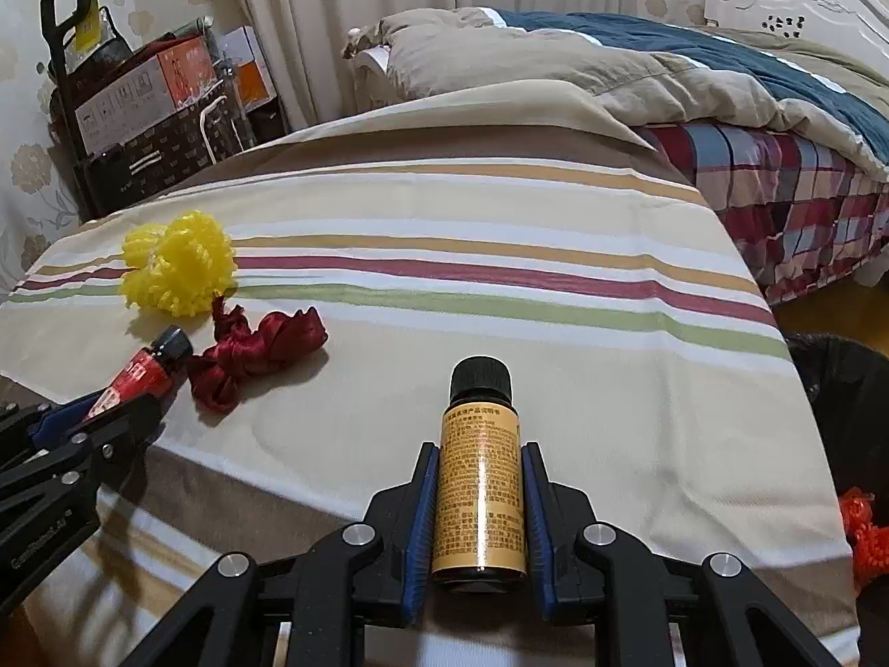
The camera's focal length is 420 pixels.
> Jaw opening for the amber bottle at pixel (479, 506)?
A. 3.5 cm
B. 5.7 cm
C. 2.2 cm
C
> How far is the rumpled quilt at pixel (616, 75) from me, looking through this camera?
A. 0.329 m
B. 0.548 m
A
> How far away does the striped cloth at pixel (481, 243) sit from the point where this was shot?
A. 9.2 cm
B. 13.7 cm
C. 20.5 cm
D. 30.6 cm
C
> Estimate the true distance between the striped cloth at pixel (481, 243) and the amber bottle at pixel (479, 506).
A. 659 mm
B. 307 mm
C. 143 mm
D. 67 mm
C
